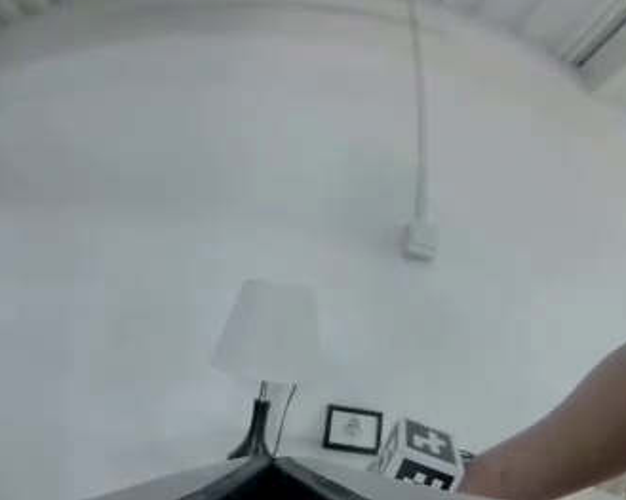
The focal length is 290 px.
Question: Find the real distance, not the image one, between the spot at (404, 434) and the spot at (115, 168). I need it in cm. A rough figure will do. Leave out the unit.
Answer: 103

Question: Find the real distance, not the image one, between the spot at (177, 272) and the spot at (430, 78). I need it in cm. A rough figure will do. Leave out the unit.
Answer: 110

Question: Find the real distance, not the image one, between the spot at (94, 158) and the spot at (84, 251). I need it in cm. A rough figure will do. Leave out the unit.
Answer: 34

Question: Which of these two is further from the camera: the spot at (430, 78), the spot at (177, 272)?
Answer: spot at (430, 78)

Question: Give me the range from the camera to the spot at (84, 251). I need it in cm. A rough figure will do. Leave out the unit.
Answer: 73

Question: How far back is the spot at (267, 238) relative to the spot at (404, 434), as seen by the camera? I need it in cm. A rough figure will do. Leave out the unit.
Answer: 55

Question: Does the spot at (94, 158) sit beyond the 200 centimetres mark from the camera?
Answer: no

